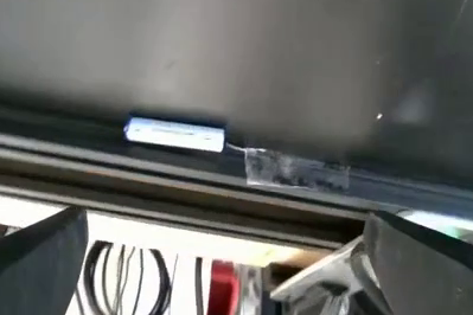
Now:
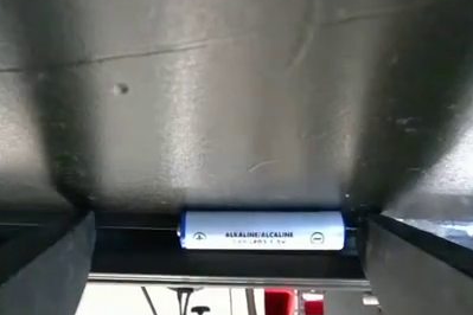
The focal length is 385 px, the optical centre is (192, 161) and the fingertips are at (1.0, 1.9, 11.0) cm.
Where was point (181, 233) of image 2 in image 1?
[126, 129]
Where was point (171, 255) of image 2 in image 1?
[118, 147]
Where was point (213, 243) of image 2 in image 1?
[145, 136]
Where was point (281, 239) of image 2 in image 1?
[186, 136]
